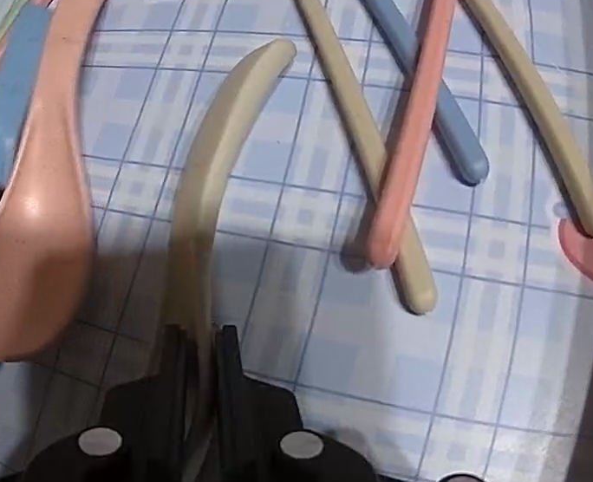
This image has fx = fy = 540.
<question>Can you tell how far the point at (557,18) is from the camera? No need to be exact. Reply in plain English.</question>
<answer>Measured from the camera, the point at (557,18) is 146mm away.</answer>
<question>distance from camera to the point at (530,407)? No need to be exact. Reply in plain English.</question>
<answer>The image puts the point at (530,407) at a depth of 118mm.</answer>
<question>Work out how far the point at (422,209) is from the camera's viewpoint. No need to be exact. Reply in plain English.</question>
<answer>By my estimate, the point at (422,209) is 137mm from the camera.</answer>
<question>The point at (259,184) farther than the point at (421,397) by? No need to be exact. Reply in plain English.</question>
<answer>Relative to the camera, the point at (259,184) is deeper than the point at (421,397) by 23mm.</answer>
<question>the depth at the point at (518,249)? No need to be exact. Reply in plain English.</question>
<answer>The z-distance from the camera to the point at (518,249) is 130mm.</answer>
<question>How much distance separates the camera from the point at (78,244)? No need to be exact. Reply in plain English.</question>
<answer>From the lens, the point at (78,244) is about 140mm away.</answer>
